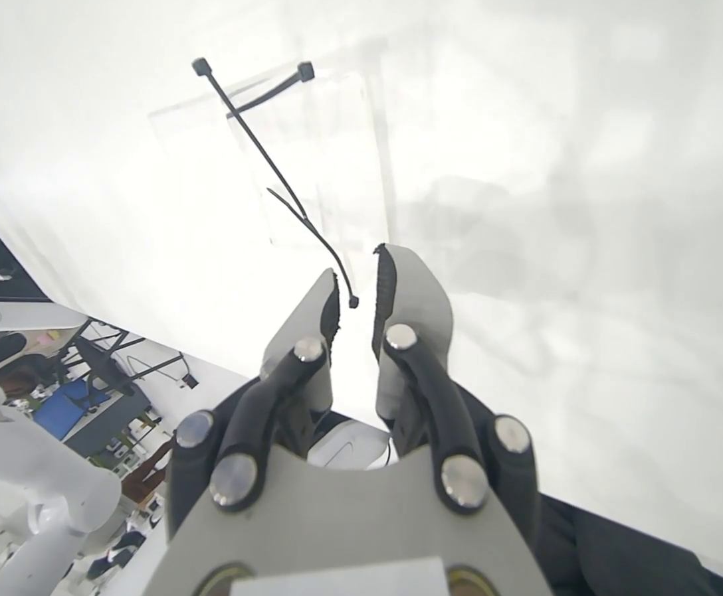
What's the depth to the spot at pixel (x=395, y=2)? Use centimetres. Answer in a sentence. Judging by eye, the spot at pixel (x=395, y=2) is 9.9 cm from the camera.
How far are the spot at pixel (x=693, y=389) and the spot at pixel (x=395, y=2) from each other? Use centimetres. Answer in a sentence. Measured point to point, the spot at pixel (x=693, y=389) and the spot at pixel (x=395, y=2) are 20.2 cm apart.
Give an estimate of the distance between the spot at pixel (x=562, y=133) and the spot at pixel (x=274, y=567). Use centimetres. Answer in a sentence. A straight line from the spot at pixel (x=562, y=133) to the spot at pixel (x=274, y=567) would be 14.2 cm long.
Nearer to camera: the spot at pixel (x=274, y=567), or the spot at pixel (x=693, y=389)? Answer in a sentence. Of the spot at pixel (x=274, y=567) and the spot at pixel (x=693, y=389), nearest the camera position is the spot at pixel (x=274, y=567).
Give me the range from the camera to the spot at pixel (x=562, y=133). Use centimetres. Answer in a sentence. From where the picture was taken, the spot at pixel (x=562, y=133) is about 9.7 cm away.
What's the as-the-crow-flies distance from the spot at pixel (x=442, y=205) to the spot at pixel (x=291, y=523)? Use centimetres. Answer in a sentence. The spot at pixel (x=442, y=205) and the spot at pixel (x=291, y=523) sit about 12.5 cm from each other.
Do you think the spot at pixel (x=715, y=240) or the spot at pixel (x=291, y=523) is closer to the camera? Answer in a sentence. Weighing the spot at pixel (x=715, y=240) against the spot at pixel (x=291, y=523) for camera distance, the nearer is the spot at pixel (x=291, y=523).
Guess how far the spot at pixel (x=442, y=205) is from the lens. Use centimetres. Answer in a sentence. The spot at pixel (x=442, y=205) sits 13.5 cm from the camera.
